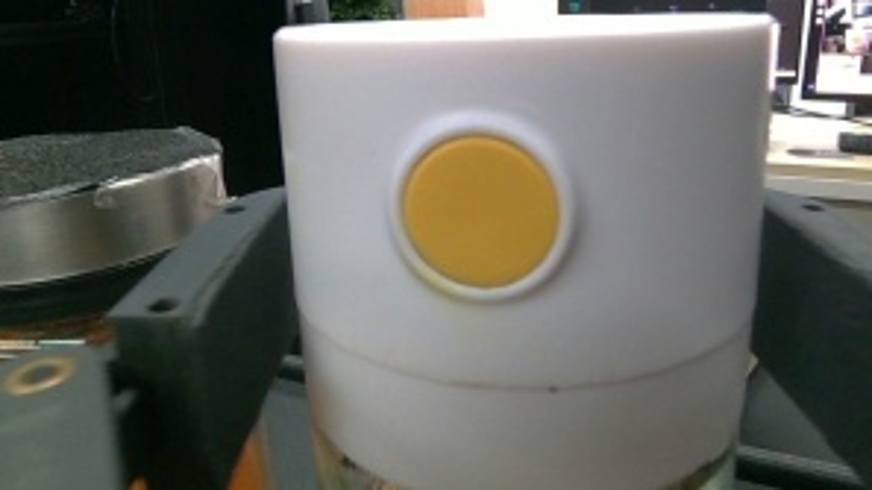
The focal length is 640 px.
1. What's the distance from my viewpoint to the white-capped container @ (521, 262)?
6.2 cm
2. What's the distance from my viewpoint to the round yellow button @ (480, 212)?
6.1 cm
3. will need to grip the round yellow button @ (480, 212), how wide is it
1.5 cm
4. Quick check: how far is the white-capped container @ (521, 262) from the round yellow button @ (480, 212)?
0.6 cm
